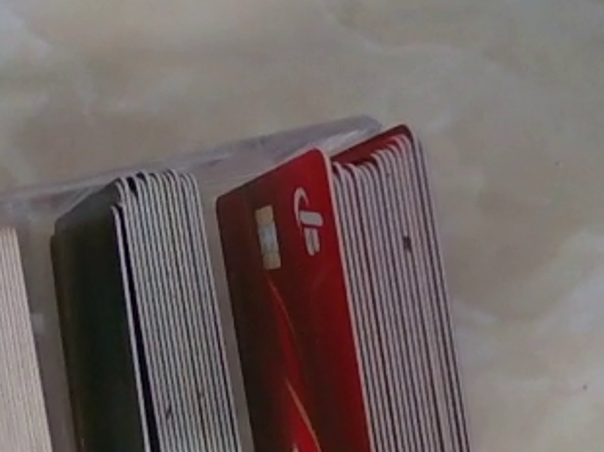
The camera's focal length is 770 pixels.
Give me the difference in range between point 513,51 and point 108,230, the first being farther. Answer in a sentence.
Point 513,51 is 6.7 cm farther back.
Estimate depth: the red card at 306,373. Answer in a sentence.
That's 12.4 cm.
If I'm looking through this camera, how far away is point 523,423? Tell me briefly.
Depth: 18.8 cm.
What's the camera's distance to point 43,304? Answer in a sentence.
I'd say 13.8 cm.
How far does point 90,63 lie from the point of view of this shot? Answer in a sentence.
It's roughly 19.3 cm from the lens.
Distance of the red card at 306,373 relative to point 106,338? Tell me briefly.
About 3.5 cm.
